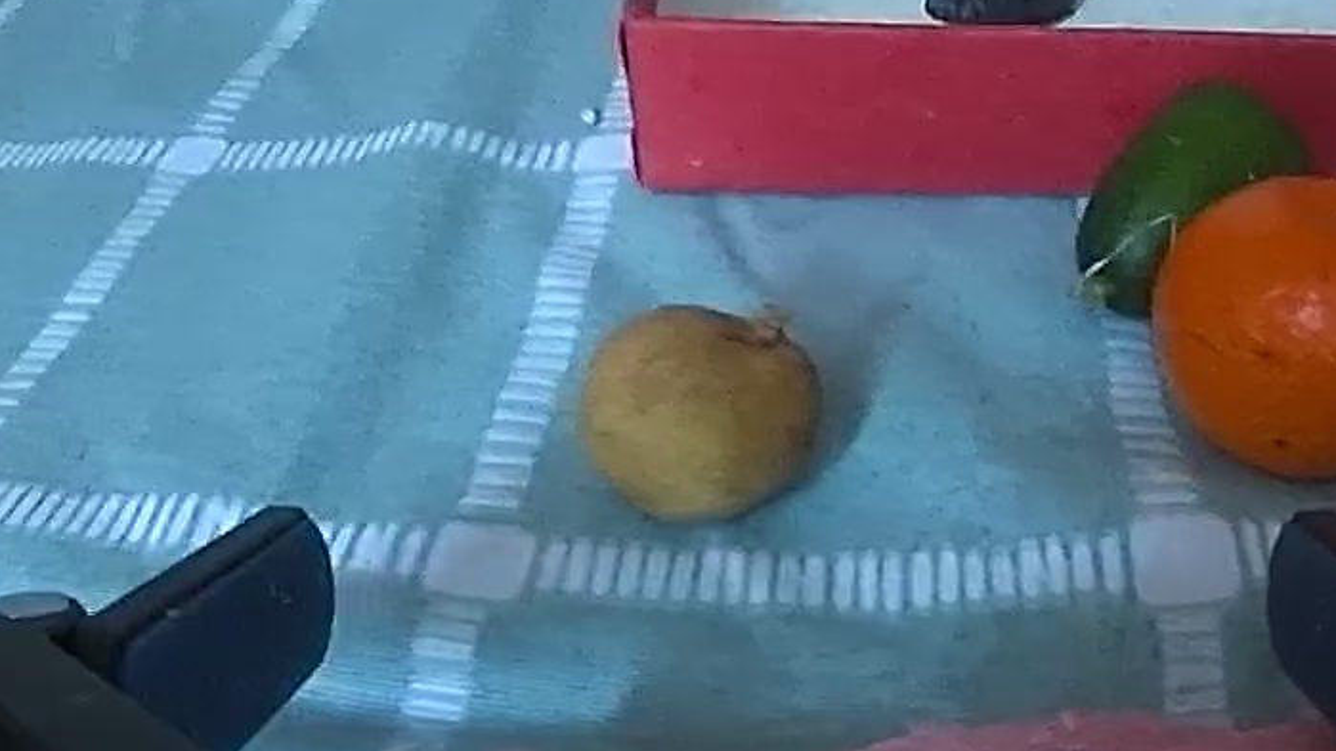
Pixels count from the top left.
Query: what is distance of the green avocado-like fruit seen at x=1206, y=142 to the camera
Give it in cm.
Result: around 21.5 cm
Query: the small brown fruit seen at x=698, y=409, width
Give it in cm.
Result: around 3.1 cm
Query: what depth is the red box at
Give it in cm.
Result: around 24.0 cm
